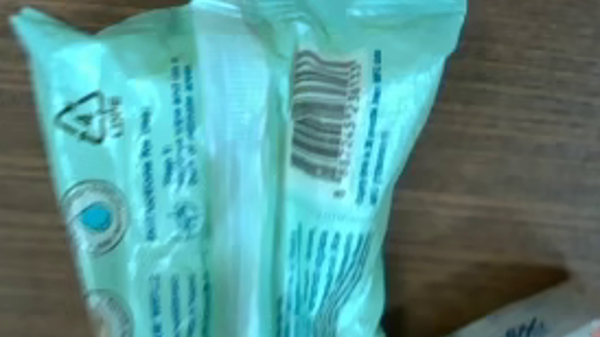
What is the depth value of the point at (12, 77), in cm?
Its depth is about 14.5 centimeters.

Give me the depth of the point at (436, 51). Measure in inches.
Roughly 5.2 inches from the viewpoint.

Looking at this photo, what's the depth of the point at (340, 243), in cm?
Its depth is about 13.3 centimeters.

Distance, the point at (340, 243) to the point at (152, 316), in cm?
It's about 3.7 centimeters.

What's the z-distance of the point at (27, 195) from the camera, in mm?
I'd estimate 151 millimeters.

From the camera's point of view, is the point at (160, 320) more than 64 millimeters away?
yes

